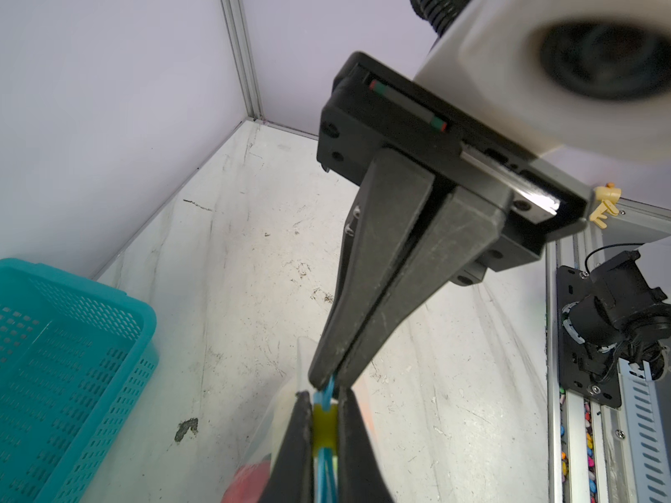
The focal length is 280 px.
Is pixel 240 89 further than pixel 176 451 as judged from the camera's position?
Yes

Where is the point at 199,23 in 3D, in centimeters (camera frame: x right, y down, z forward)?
(-26.6, -41.4, 53.7)

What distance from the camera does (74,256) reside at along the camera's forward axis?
0.452 meters

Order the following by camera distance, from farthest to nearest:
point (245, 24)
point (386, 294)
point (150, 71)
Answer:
1. point (245, 24)
2. point (150, 71)
3. point (386, 294)

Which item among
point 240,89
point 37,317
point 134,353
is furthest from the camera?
point 240,89

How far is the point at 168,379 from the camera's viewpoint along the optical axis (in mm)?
392

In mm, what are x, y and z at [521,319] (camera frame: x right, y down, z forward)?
(292, 100, 455)

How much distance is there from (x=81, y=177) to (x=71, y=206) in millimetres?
45

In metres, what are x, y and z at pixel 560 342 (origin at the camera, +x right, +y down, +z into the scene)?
(0.334, 0.127, 0.433)

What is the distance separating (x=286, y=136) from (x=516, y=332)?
60.1 centimetres

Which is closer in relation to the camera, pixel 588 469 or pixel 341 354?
pixel 341 354

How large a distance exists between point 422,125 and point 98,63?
532 millimetres

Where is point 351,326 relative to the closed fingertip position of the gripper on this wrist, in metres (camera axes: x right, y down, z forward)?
(0.009, -0.026, 0.001)

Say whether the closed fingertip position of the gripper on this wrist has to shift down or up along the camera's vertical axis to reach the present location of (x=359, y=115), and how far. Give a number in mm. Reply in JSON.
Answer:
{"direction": "up", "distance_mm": 93}

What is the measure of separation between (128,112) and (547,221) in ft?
1.949

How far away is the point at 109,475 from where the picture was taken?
33.5 cm

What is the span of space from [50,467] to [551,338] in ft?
2.272

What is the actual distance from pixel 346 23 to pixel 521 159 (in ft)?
1.906

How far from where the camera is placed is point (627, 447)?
1.208ft

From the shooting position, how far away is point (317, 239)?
0.526m

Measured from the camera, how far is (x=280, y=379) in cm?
39.8

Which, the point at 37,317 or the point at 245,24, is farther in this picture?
the point at 245,24

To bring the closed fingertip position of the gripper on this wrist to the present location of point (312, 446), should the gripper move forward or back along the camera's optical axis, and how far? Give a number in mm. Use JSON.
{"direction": "back", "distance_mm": 22}

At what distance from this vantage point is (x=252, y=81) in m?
0.692

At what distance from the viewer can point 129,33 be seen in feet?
1.404

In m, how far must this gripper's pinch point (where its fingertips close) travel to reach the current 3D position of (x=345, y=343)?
0.022

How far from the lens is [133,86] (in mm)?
457
